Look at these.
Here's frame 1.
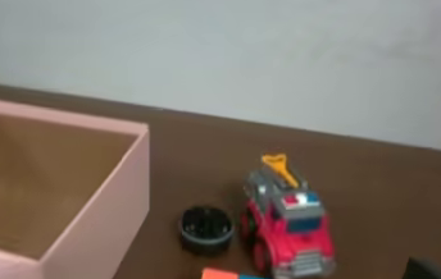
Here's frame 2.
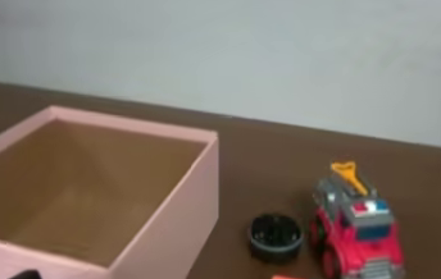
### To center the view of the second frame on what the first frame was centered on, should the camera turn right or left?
Right

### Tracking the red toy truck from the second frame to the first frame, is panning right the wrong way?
Yes

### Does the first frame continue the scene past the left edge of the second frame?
No

